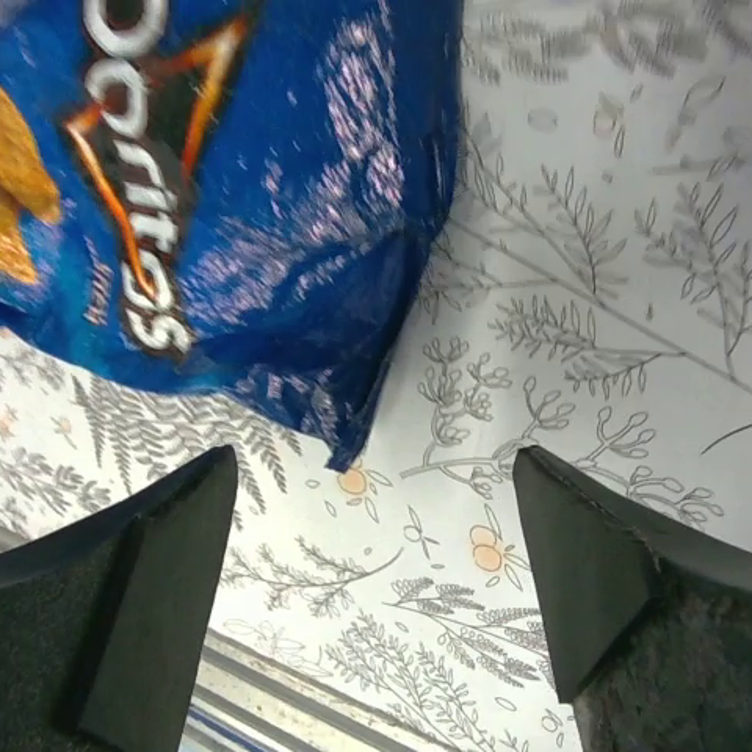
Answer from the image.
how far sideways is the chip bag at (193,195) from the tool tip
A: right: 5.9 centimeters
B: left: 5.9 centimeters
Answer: B
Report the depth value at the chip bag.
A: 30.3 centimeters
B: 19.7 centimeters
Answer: B
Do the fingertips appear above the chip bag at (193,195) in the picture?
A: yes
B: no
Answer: B
